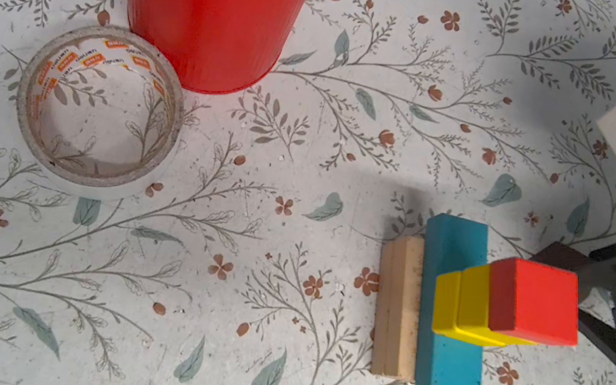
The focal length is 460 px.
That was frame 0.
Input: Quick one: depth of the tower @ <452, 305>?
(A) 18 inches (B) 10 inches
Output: B
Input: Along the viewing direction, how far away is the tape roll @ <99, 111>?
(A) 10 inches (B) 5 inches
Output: A
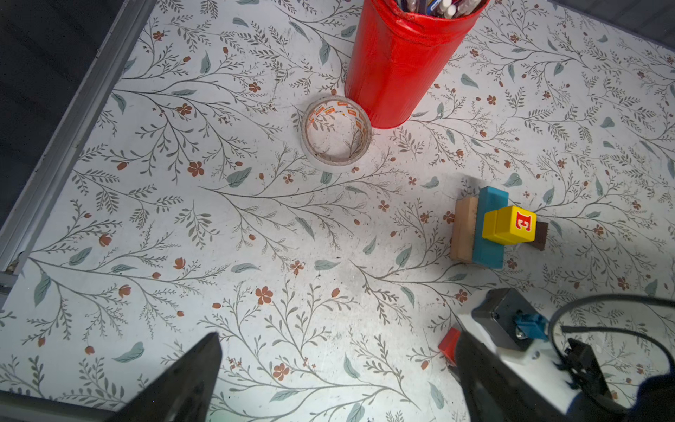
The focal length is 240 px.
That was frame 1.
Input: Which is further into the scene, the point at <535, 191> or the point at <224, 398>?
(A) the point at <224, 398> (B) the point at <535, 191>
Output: B
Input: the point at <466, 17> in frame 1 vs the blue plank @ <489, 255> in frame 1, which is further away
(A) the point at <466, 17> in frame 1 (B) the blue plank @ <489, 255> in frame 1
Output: B
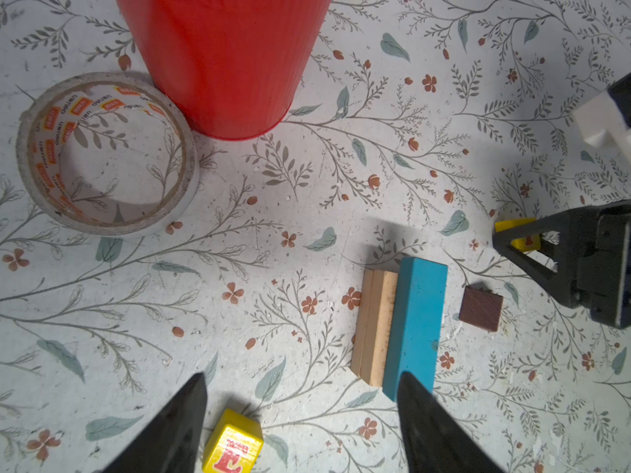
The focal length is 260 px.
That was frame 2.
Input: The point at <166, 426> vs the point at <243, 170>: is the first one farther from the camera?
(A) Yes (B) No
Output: B
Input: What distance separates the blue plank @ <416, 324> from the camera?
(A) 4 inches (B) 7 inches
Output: B
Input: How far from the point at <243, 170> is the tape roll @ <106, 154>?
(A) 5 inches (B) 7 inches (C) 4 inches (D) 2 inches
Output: C
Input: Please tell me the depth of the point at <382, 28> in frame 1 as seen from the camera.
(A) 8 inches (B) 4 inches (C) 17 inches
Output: A
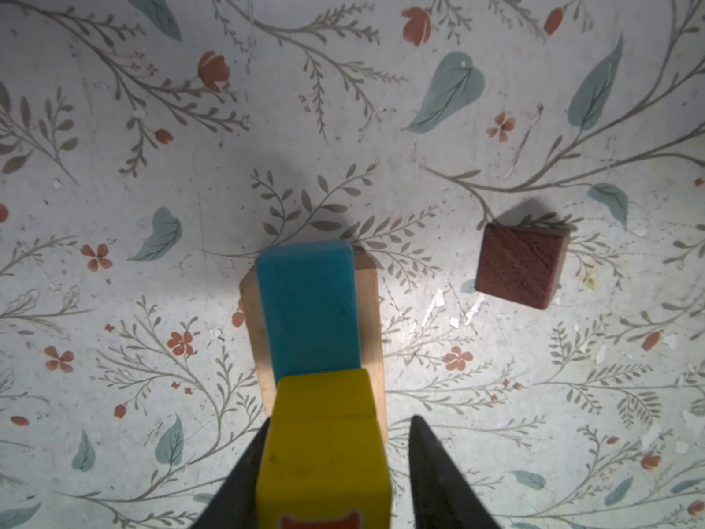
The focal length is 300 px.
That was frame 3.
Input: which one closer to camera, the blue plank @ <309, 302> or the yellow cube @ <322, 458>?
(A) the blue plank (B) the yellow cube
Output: B
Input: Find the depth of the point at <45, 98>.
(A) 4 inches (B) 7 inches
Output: A
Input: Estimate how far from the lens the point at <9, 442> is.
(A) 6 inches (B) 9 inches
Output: A
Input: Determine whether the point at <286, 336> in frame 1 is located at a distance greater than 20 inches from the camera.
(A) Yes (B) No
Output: B
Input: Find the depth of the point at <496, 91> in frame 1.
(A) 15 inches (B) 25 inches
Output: A
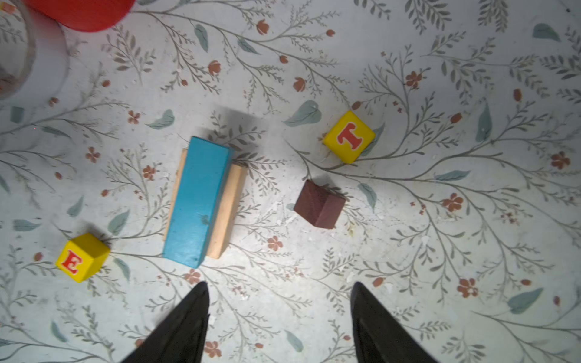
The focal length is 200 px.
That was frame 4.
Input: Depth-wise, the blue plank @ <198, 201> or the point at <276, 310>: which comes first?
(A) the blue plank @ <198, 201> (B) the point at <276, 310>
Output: A
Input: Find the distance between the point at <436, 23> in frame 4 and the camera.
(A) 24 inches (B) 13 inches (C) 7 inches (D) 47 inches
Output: C
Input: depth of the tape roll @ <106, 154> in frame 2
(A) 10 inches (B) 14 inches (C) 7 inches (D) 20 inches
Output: C
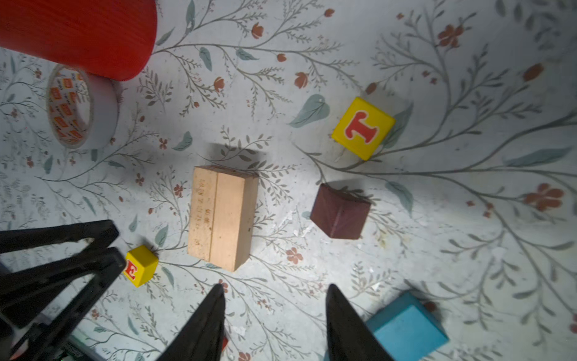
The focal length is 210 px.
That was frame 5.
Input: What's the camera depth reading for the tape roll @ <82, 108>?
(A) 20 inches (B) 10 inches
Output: B
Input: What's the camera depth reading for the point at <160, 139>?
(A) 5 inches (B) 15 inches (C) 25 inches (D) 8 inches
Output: D
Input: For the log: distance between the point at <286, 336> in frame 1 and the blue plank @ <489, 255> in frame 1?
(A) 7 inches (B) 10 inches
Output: B
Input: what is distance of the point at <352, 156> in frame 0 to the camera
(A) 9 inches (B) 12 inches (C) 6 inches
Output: B
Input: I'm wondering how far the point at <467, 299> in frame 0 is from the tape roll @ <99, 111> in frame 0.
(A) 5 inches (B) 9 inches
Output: B
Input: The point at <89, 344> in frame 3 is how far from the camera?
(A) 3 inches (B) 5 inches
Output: B
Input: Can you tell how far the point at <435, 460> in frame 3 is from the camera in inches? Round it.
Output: 3 inches
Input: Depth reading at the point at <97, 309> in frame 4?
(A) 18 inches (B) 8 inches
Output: B
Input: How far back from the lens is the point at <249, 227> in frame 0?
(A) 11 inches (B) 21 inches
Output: A
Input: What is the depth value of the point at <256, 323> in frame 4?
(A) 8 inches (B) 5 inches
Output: A
